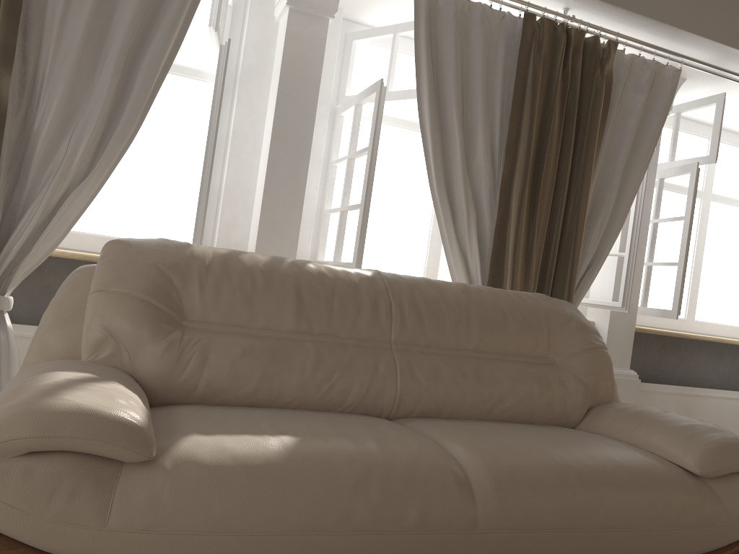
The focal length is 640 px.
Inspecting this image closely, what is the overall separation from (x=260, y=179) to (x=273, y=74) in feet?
1.75

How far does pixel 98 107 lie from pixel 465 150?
62.9 inches

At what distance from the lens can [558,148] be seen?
3.10 metres

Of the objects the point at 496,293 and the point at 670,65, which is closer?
the point at 496,293

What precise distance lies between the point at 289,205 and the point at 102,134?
90cm

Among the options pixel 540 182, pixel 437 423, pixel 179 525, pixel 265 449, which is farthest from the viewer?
pixel 540 182

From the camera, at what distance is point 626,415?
2.09m

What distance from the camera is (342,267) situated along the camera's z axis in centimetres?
216

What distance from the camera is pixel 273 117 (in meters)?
3.02

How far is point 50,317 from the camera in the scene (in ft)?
5.85

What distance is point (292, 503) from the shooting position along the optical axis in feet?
4.29

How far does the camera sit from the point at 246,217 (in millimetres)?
3347

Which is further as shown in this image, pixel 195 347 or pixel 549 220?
pixel 549 220

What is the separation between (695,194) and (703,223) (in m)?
1.05

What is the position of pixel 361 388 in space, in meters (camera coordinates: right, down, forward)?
(-0.02, 0.33, 1.90)

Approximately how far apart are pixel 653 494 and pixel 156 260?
1496 mm

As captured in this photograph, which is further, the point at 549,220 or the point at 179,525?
the point at 549,220

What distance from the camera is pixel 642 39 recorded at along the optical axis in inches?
131

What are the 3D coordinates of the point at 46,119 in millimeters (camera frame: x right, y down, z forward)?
(-1188, -580, 2353)

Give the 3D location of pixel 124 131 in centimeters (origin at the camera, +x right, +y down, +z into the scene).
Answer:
(-94, -56, 245)

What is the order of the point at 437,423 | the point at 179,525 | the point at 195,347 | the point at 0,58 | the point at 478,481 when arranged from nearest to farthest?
the point at 179,525 < the point at 478,481 < the point at 195,347 < the point at 437,423 < the point at 0,58

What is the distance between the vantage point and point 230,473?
129 cm

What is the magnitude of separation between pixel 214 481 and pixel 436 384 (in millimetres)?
897
